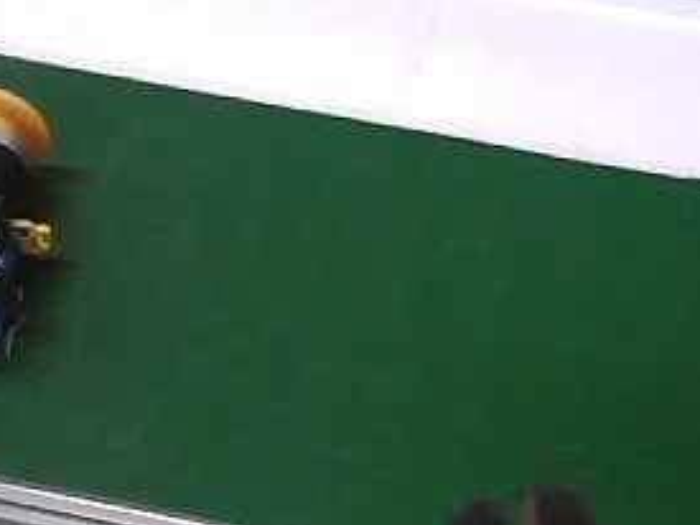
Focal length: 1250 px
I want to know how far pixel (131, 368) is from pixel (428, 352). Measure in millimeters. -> roughly 81 mm
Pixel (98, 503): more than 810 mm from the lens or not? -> no
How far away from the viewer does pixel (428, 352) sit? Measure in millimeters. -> roughly 352 mm
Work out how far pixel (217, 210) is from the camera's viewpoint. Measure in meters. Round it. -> roughly 0.39 m
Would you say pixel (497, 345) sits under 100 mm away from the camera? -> no
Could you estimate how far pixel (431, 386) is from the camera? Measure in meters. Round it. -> roughly 0.35 m
